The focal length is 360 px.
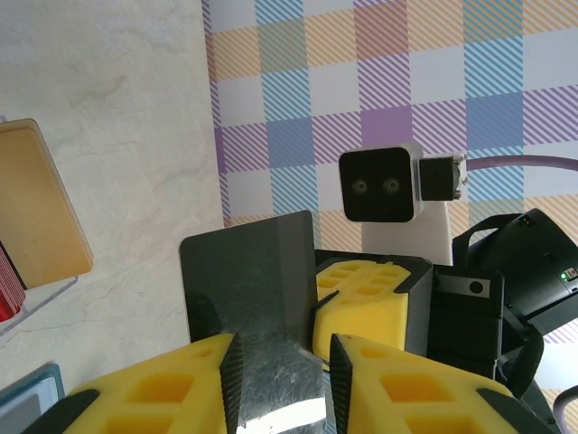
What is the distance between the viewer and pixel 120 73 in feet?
1.216

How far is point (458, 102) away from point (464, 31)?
0.117m

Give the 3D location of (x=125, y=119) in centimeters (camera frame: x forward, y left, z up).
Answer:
(37.4, 16.9, 10.4)

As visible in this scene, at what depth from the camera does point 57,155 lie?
285 millimetres

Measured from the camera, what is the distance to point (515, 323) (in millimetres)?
232

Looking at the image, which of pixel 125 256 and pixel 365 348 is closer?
pixel 365 348

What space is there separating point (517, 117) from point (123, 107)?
2.005 ft

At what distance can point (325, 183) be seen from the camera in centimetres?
67.1

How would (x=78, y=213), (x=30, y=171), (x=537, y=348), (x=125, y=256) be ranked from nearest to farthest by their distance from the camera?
(x=30, y=171) < (x=537, y=348) < (x=78, y=213) < (x=125, y=256)

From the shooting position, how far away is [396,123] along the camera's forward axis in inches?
24.92

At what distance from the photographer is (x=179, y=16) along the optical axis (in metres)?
0.512

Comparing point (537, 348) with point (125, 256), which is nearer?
point (537, 348)

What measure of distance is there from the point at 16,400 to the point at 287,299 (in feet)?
0.765

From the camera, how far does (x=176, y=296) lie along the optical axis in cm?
45.7

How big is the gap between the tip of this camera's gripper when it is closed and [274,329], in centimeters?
1.8

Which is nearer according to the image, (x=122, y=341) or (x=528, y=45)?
(x=122, y=341)

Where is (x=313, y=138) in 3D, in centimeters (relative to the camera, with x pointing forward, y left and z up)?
(66.4, -5.6, 14.8)

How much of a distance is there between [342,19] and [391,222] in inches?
21.90

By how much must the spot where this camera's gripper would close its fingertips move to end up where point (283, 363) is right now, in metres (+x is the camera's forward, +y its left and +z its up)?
(0.022, 0.001, -0.012)

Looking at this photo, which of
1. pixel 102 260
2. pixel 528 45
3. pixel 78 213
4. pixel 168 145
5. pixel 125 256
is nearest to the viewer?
pixel 78 213

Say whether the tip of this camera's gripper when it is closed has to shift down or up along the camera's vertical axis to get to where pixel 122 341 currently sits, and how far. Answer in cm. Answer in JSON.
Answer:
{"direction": "down", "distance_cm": 8.7}

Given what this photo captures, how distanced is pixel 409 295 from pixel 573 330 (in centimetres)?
67.9

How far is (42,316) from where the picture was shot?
263mm

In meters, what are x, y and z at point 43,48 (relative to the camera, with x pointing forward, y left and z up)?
(0.279, 0.191, 0.135)

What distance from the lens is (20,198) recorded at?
0.183m

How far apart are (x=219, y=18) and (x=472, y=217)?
23.36 inches

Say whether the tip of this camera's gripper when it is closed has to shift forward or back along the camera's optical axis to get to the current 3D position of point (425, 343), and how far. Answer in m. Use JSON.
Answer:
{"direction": "forward", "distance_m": 0.064}
